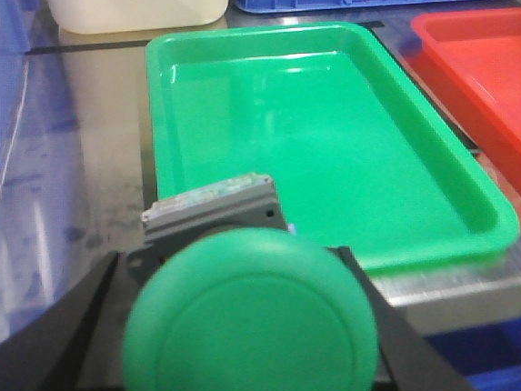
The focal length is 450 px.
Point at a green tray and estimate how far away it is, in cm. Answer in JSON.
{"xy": [308, 105], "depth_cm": 46.9}
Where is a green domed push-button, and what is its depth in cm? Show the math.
Location: (254, 316)
Endpoints: (130, 315), (372, 315)
Size in pixels = 372 - 130 = 242 px
Actual size ≈ 4.1 cm
Depth = focal length · actual size / size in pixels = 450 · 4.1 / 242 = 7.6 cm
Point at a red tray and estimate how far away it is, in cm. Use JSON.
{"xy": [472, 62], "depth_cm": 53.1}
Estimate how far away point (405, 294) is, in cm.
30.2
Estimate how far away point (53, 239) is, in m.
0.344
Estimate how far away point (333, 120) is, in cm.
45.1
